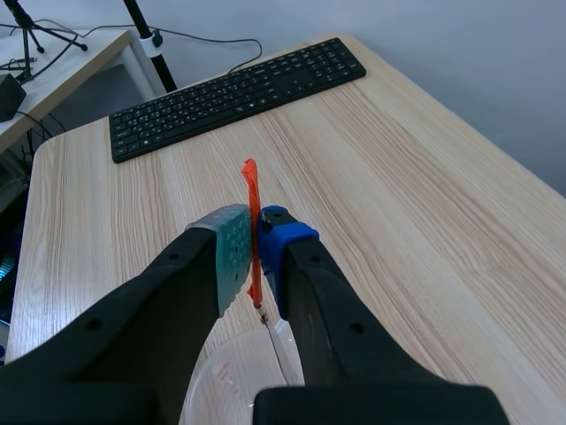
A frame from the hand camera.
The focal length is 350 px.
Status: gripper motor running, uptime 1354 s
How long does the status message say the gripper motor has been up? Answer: 1354 s
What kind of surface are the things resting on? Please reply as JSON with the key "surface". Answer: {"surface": "light wood-grain tabletop"}
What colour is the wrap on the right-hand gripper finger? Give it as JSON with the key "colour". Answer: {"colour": "blue"}
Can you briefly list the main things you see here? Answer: Keyboard, orange strip, gripper fingers, clear round object, table, cables
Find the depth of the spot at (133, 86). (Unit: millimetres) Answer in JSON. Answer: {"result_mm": 949}
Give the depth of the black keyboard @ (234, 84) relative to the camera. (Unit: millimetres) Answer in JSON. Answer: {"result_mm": 581}
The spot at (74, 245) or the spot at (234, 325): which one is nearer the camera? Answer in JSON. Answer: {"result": "spot at (234, 325)"}
